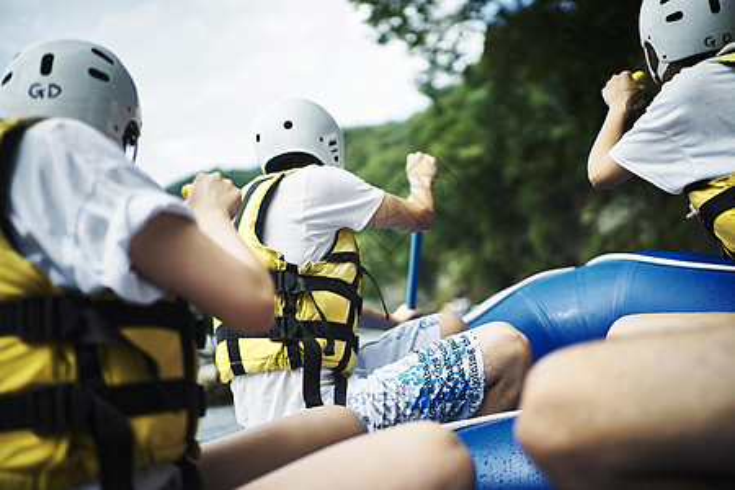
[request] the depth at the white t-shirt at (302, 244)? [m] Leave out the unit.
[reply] 2.40
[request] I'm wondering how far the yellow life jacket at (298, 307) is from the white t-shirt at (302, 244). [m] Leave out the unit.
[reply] 0.16
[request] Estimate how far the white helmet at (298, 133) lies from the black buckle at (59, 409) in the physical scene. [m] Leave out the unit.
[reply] 1.30
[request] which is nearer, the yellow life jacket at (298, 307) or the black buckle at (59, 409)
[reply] black buckle
